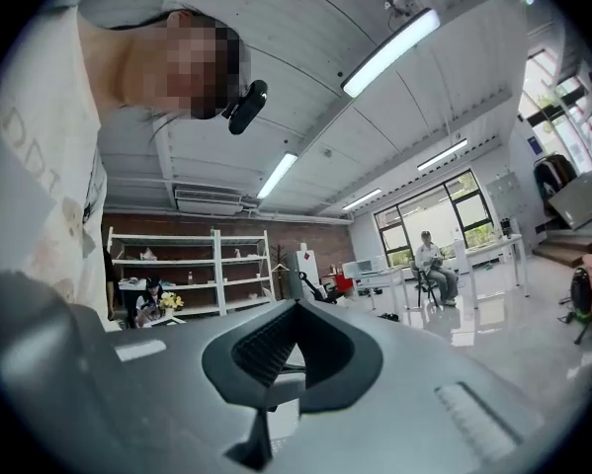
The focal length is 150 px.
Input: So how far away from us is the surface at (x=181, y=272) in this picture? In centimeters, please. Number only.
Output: 253.1
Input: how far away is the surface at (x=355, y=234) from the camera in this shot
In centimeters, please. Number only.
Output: 565.0
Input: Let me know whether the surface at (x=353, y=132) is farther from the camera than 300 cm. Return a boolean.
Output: false
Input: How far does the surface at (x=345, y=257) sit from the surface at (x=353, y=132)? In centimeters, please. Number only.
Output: 426.5
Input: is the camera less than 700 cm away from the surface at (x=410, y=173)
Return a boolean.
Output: true
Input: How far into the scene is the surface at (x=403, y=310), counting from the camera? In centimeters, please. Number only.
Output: 208.0
